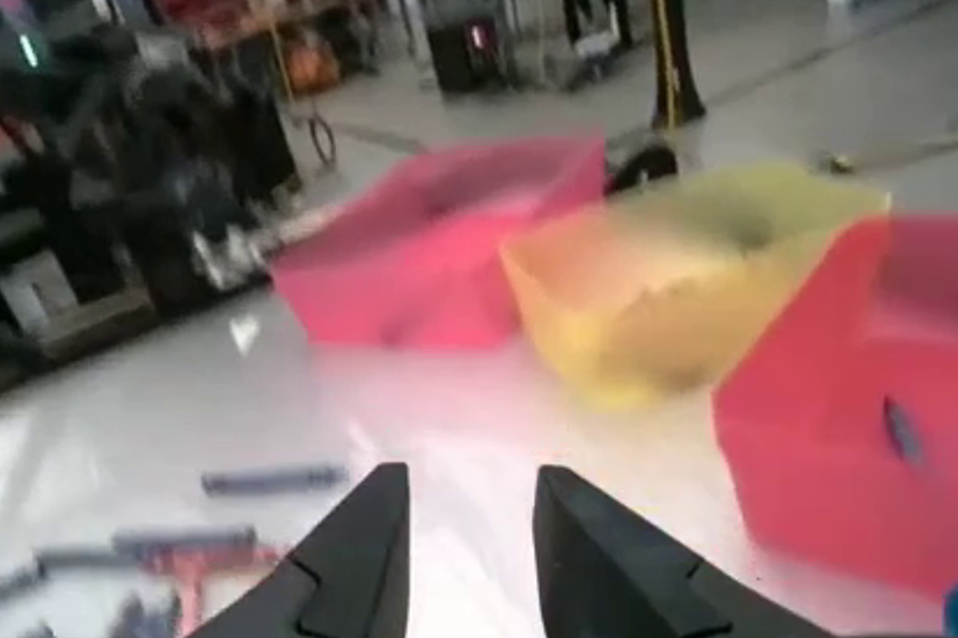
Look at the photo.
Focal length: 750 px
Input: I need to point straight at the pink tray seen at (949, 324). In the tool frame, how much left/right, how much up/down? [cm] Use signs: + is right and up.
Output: 26.4, -5.2
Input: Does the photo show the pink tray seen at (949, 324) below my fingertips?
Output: no
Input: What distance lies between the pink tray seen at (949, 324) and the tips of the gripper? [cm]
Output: 37.2
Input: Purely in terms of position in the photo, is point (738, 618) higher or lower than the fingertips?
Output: lower
